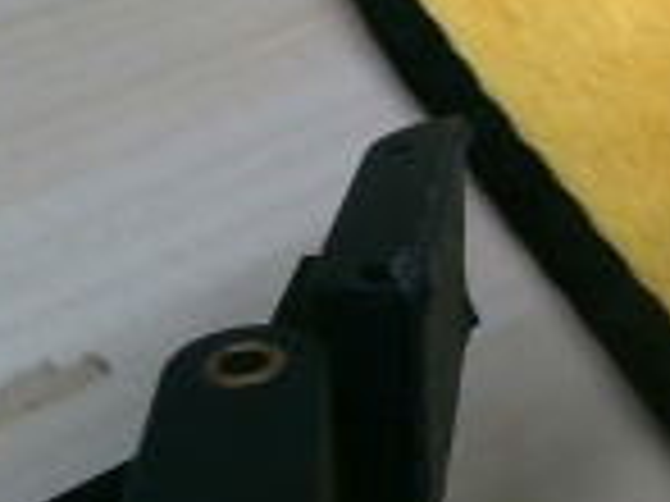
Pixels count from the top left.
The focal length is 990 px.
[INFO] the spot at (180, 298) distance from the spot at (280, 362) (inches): 3.0
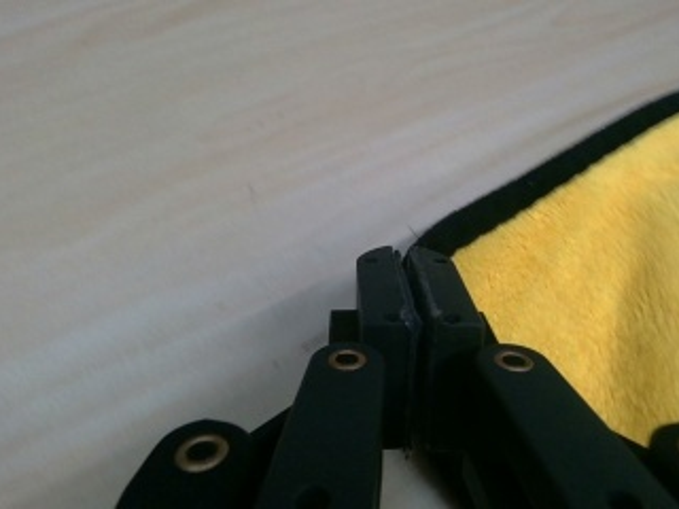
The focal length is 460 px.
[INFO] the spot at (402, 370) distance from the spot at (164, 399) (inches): 2.6
